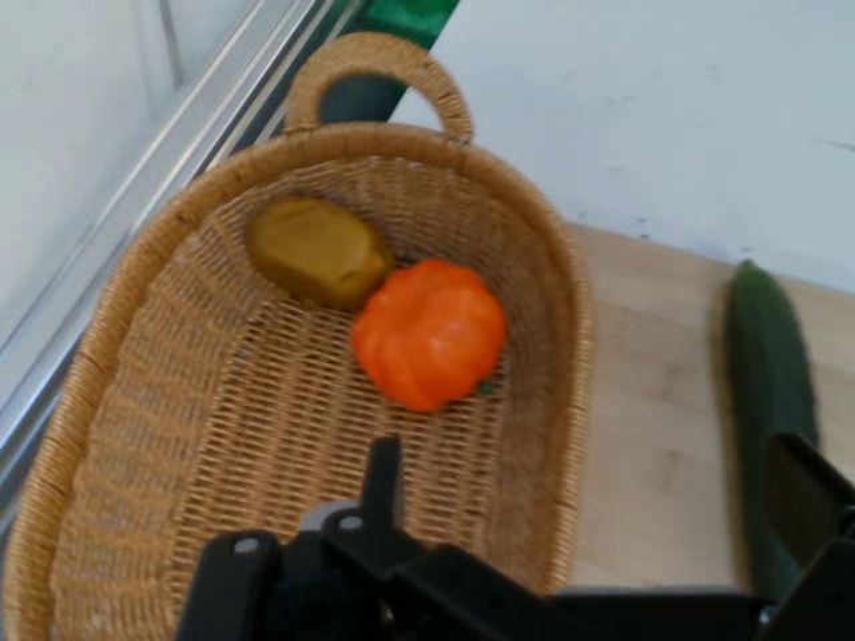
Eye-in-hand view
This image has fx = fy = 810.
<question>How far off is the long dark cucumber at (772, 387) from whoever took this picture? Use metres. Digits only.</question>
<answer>0.395</answer>
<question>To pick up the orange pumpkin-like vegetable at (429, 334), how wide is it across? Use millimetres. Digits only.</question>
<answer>77</answer>
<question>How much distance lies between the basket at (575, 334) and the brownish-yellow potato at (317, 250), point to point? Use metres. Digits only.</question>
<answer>0.148</answer>
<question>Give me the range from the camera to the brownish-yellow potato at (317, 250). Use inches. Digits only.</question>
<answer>17.3</answer>
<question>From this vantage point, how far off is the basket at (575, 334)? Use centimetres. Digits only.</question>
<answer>38.5</answer>
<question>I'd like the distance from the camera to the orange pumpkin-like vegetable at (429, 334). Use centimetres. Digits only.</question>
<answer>39.9</answer>
